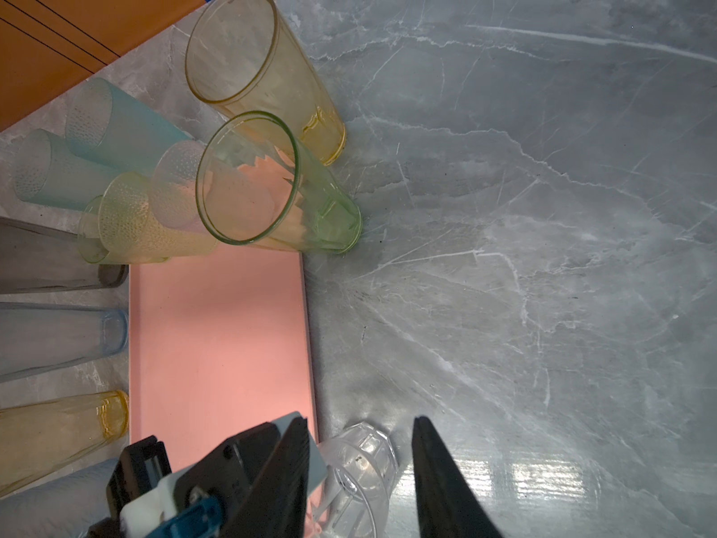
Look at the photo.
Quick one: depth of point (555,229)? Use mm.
249mm, roughly.
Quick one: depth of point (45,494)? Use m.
I'd estimate 0.336m.
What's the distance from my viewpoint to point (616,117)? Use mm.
I'd estimate 238mm.
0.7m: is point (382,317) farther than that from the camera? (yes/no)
No.
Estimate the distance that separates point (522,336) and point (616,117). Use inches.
About 7.3in apart.
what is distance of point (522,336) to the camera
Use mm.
Maybe 252mm.
